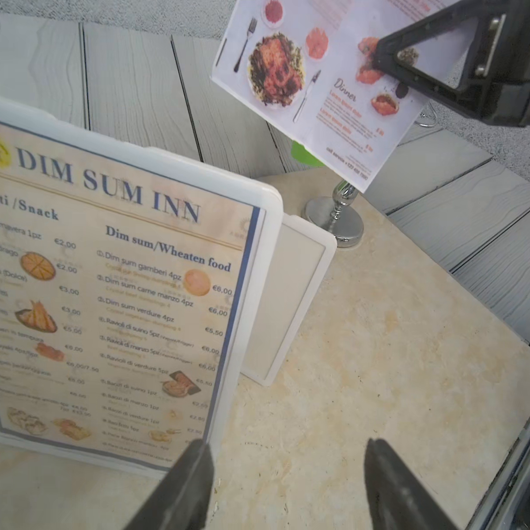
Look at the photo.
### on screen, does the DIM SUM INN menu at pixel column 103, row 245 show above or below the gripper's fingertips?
The DIM SUM INN menu at pixel column 103, row 245 appears above the gripper's fingertips in the frame.

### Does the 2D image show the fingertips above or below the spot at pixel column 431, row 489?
In the 2D image, the fingertips are above the spot at pixel column 431, row 489.

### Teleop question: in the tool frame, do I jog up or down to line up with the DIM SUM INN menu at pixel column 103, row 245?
For pointing at the DIM SUM INN menu at pixel column 103, row 245, the required vertical shift in the gripper's own frame is up.

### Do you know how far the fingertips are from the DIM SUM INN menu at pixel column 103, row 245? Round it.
The gap from the gripper tips to the DIM SUM INN menu at pixel column 103, row 245 is around 0.17 m.

